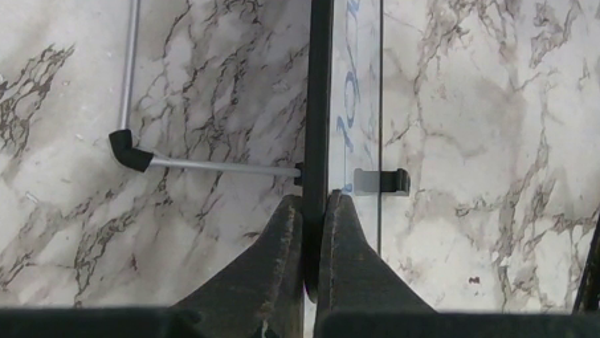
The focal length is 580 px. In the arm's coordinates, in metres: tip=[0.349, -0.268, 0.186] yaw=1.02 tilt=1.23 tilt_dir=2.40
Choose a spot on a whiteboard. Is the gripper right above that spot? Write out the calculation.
Whiteboard: at (325, 9)
Spot straight below the gripper: (173, 264)
Offset right in the picture ≈ -0.009 m (measured parallel to the ground, though from here the point appears right of the landing spot)
Offset up in the picture ≈ 0.044 m
Picture right, in the arm's axes = (cos(yaw), sin(yaw)) = (cos(1.02), sin(1.02)) = (0.523, 0.852)
Picture up, in the arm's axes = (-sin(yaw), cos(yaw)) = (-0.852, 0.523)
Move = offset right × picture right + offset up × picture up = -0.009 × (0.523, 0.852) + 0.044 × (-0.852, 0.523) = (-0.042, 0.015) m
Goal = tip + move = (0.349, -0.268) + (-0.042, 0.015) = (0.307, -0.253) m
Distance to move = √((-0.042)² + 0.015²) = 0.045 m
Lined up (within 0.02 m)? 0.045 ≥ 0.02, so no
